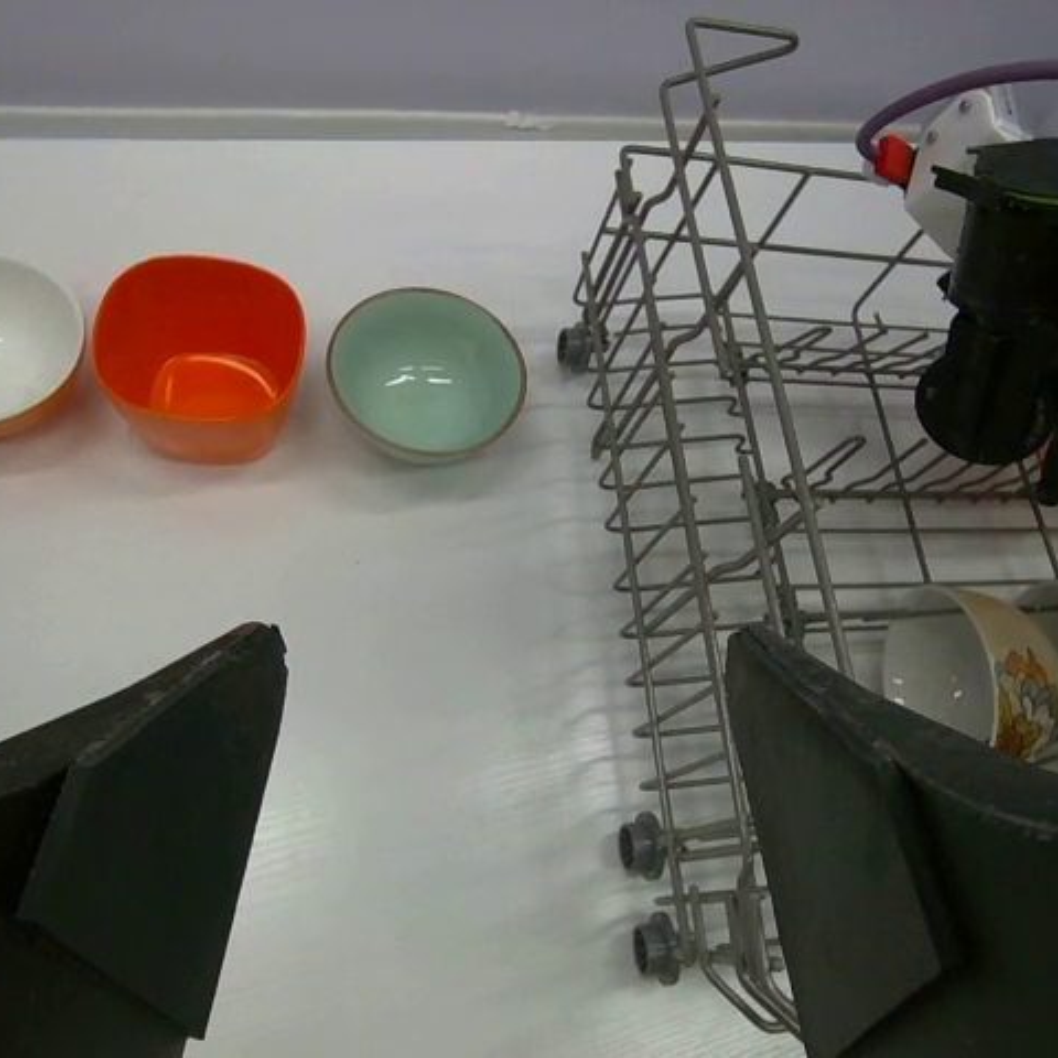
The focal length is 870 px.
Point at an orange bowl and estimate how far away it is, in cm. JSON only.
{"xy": [199, 336], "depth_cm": 53.4}
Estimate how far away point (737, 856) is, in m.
0.484
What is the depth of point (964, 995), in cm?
7.1
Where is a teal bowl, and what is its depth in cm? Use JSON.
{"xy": [426, 369], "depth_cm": 55.7}
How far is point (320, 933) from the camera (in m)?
0.436
